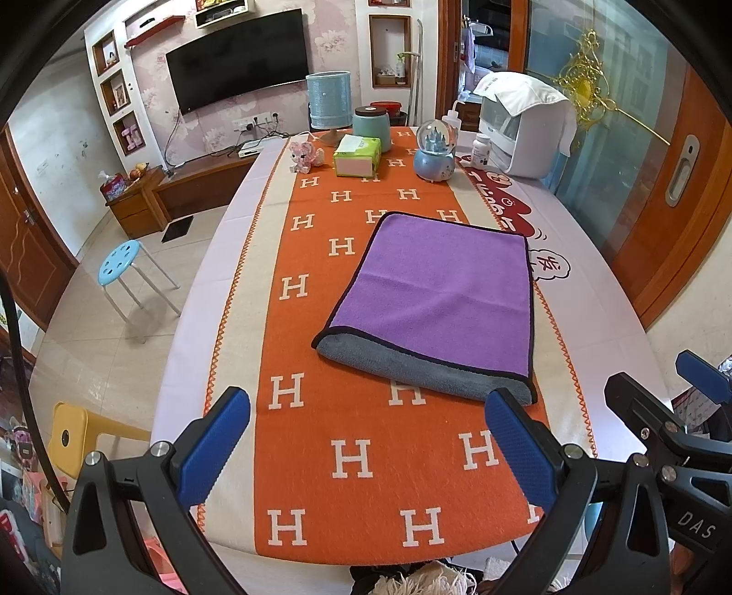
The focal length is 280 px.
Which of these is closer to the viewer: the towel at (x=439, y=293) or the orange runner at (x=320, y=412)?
the orange runner
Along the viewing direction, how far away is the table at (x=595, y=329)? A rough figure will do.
14in
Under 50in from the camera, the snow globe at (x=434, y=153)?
yes
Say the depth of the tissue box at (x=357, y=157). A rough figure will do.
24in
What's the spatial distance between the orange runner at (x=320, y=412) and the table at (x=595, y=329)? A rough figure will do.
18in
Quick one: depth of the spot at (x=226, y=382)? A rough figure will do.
14in
